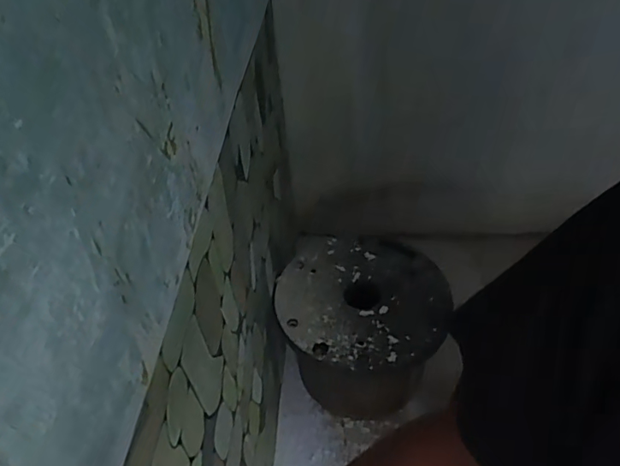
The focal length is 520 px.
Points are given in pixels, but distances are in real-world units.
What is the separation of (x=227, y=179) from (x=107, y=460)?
57.4 cm

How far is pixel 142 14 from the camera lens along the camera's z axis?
562 millimetres

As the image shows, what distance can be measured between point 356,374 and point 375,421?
314mm

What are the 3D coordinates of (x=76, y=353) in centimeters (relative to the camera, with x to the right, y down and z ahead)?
(-19.7, 10.1, 44.3)

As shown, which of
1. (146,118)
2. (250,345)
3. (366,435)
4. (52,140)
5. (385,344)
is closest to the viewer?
(52,140)

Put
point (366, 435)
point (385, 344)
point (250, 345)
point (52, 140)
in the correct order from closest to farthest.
point (52, 140) → point (250, 345) → point (385, 344) → point (366, 435)

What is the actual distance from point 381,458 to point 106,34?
0.442 meters

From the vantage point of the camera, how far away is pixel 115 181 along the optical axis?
500mm

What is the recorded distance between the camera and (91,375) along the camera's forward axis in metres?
0.468

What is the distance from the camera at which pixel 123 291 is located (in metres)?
0.531

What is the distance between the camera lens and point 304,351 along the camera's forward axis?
1.358 meters

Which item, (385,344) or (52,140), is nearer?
(52,140)

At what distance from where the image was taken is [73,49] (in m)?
0.420

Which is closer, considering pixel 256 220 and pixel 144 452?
pixel 144 452

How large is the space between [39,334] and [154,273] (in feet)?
0.755

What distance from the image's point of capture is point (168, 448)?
67.2 cm

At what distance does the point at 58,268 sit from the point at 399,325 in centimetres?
110.0

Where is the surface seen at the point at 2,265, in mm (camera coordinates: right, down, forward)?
(-201, 22, 343)

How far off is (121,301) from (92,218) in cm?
10.4

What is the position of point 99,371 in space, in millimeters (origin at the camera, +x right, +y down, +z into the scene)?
(-193, 127, 482)

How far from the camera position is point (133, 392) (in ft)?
1.836

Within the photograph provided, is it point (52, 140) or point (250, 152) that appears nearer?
point (52, 140)

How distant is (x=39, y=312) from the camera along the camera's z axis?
38.8cm
